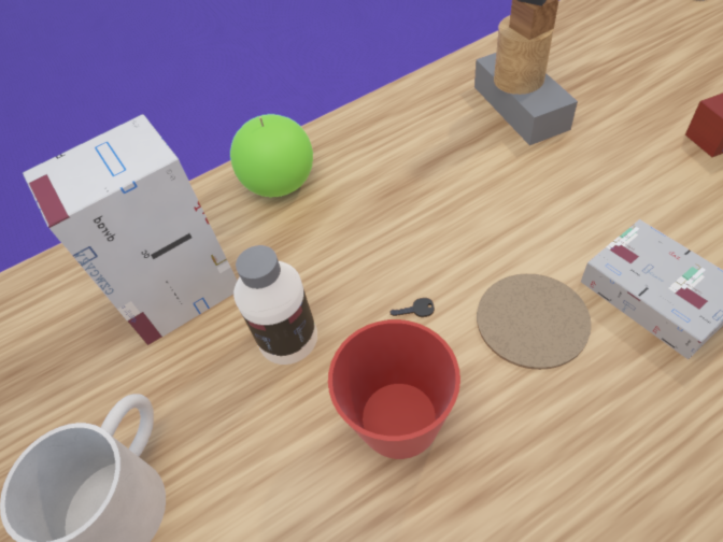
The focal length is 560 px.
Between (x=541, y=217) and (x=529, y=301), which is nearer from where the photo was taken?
(x=529, y=301)

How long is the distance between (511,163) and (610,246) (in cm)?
15.2

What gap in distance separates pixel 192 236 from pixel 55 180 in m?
0.104

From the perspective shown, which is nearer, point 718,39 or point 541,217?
point 541,217

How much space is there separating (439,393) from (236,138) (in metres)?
0.317

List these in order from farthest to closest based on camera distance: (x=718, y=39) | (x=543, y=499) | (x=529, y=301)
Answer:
(x=718, y=39), (x=529, y=301), (x=543, y=499)

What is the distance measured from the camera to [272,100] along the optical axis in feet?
6.517

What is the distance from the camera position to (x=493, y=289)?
49.1 cm

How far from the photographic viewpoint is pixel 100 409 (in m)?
0.466

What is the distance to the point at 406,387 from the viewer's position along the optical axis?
1.461ft

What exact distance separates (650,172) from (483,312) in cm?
23.7

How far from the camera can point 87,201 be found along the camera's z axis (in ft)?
1.240

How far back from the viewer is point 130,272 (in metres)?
0.434

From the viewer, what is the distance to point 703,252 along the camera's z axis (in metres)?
0.496

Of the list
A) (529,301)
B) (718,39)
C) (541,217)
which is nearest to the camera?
(529,301)

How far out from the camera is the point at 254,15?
235.2 centimetres

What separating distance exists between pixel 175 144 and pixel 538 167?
1.583 m

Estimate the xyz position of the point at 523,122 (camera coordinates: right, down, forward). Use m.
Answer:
(0.169, -0.156, 0.592)

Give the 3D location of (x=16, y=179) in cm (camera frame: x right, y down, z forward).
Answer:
(-116.7, -31.2, 188.2)

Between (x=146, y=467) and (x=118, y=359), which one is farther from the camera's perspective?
(x=118, y=359)

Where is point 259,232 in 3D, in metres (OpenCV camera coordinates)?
(-0.103, -0.039, 0.566)

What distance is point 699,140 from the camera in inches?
22.29

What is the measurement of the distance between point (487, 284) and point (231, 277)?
0.229 m
